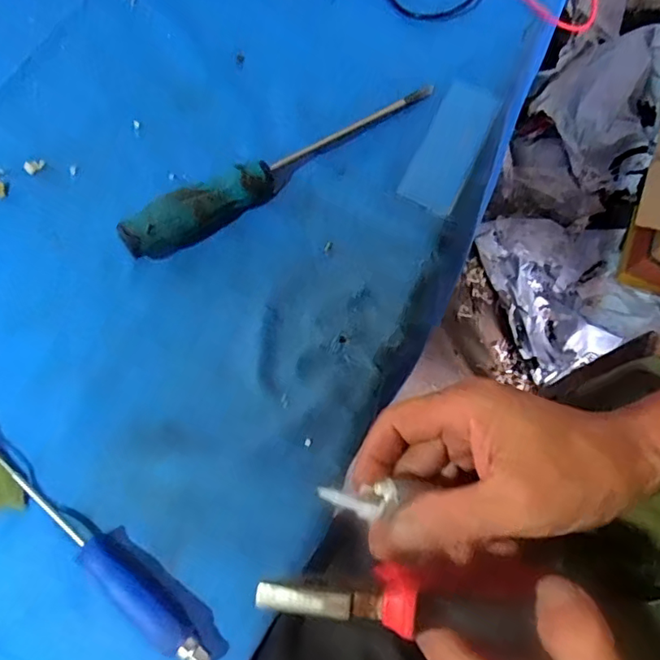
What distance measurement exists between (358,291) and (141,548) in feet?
0.664

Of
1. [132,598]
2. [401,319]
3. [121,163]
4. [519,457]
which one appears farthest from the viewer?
[121,163]

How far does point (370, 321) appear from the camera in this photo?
1.126ft

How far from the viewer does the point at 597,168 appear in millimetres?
993

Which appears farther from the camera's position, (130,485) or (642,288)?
(642,288)

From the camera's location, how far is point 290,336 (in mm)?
342

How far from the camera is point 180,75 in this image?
41.0 cm

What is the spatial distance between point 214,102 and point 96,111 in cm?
8.9

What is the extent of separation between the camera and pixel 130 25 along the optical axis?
1.396 feet

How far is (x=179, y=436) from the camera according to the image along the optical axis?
319 millimetres

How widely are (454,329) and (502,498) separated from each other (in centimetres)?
79.5

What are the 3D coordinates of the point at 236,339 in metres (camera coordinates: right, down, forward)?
(-0.061, 0.006, 0.343)

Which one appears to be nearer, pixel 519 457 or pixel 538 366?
pixel 519 457

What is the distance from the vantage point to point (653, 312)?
0.975 metres

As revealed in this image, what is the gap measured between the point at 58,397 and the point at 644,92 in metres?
1.087

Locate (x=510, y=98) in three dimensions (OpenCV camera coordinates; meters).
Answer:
(0.138, -0.176, 0.401)

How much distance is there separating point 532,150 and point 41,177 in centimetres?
89.9

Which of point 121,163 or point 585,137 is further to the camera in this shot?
point 585,137

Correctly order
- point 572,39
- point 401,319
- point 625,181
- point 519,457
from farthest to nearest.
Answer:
point 625,181
point 572,39
point 401,319
point 519,457

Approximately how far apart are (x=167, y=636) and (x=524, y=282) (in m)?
0.900

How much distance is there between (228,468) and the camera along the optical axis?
314 millimetres

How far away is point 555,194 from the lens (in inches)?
37.67

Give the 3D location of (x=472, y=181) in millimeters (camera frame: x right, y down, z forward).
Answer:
(107, -111, 394)
